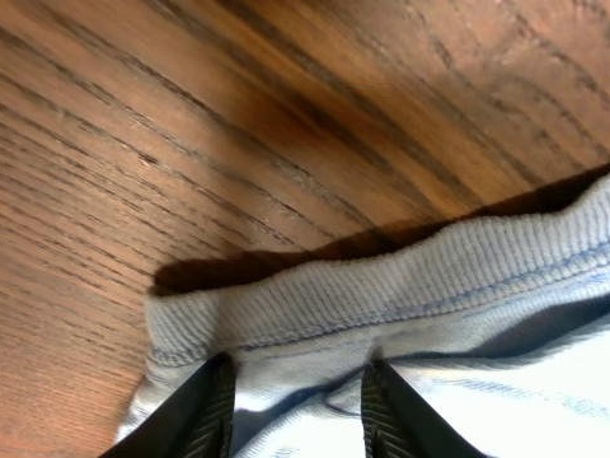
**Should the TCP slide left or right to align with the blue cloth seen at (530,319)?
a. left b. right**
b. right

